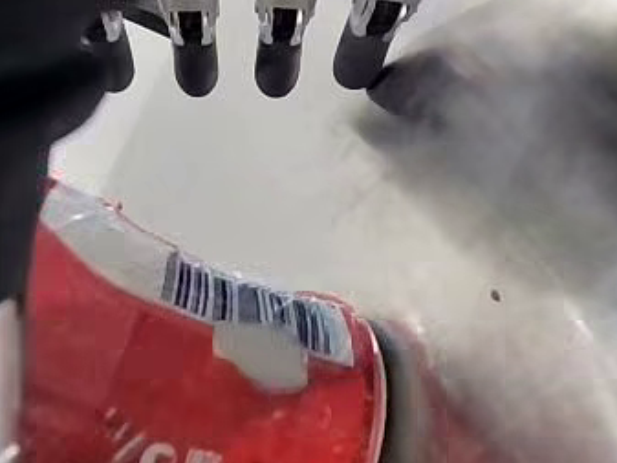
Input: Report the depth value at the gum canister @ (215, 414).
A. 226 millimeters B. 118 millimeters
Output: B.
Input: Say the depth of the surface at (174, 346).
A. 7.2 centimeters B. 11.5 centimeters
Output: B.
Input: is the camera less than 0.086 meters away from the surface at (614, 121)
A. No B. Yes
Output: A.
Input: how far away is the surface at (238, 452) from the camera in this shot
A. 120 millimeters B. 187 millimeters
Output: A.
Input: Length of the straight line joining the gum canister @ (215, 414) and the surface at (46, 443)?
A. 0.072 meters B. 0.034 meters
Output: B.
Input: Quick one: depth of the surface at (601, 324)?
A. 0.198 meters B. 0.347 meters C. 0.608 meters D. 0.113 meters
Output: D.
